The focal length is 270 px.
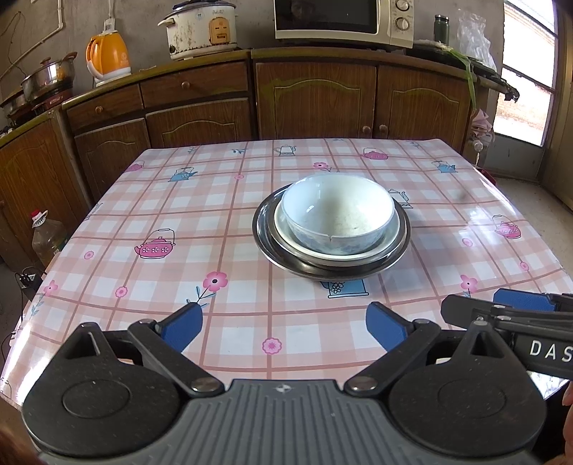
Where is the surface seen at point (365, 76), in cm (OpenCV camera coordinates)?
(24.6, -51.3, 67.6)

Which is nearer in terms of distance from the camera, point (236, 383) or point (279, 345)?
point (236, 383)

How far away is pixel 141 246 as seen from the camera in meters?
0.375

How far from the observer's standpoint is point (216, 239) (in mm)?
383

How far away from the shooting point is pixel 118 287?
311 mm

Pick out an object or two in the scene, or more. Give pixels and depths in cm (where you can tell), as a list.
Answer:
- rice cooker [202,28]: 67.3 cm
- white bowl [338,211]
- steel pot [48,77]
- microwave [343,18]: 60.6 cm
- orange kettle [107,57]: 67.1 cm
- white plate [282,223]: 31.2 cm

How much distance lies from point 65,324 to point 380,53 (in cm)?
97.0

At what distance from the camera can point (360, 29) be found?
2.058 ft

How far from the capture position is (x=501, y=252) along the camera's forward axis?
1.074 feet

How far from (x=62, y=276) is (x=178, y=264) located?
0.692 feet

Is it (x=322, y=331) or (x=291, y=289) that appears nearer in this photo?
(x=322, y=331)

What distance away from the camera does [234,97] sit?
2.432 feet

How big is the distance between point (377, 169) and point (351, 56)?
16.09 inches

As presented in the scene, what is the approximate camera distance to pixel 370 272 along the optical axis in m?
0.280

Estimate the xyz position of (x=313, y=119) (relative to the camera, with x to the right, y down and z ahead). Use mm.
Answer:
(91, -394, 778)

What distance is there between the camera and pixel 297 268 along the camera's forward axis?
29.1cm

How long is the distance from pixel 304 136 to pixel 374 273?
0.661 metres

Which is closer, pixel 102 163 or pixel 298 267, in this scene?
pixel 298 267
